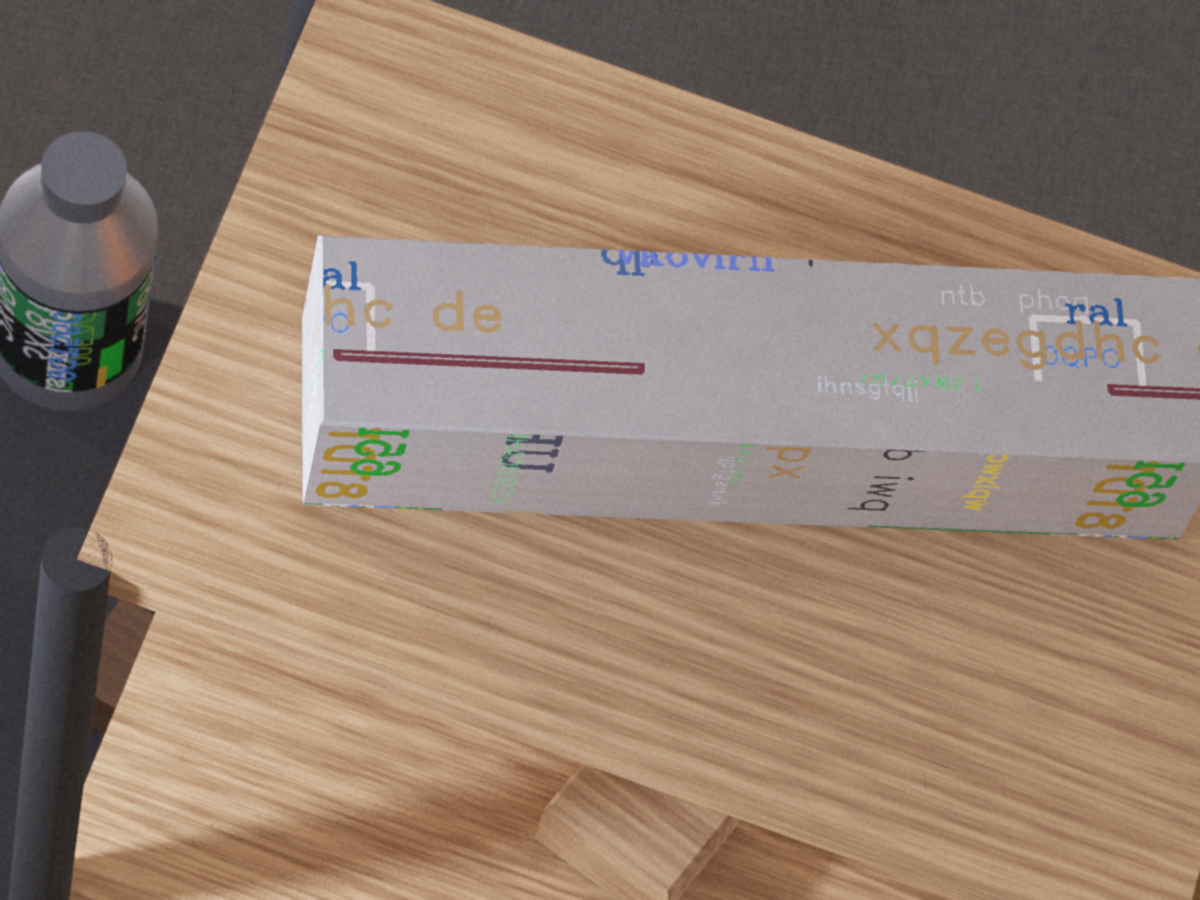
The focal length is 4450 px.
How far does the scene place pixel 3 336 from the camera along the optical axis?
1.636 m

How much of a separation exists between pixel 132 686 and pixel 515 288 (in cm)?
24.3

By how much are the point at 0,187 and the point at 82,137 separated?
3.522 ft

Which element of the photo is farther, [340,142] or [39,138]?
[39,138]

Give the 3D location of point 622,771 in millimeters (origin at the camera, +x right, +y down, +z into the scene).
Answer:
(5, 71, 982)

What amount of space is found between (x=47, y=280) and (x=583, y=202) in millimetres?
575

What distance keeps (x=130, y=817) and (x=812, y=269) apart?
27.3 cm

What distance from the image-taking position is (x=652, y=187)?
104.4 cm

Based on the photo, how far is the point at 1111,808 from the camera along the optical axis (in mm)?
986

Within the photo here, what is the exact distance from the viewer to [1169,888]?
0.979 metres

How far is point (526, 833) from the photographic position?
3.850ft

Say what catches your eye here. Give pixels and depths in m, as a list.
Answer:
- bottle [75, 275]: 1.580 m
- box [749, 389]: 0.977 m

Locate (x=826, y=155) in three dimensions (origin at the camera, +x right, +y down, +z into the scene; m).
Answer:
(0.054, -0.070, 1.056)

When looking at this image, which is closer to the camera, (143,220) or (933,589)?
(933,589)

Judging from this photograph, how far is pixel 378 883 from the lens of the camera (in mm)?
1160

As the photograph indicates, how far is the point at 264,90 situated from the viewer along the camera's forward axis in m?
2.687

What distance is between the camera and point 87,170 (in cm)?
156.2
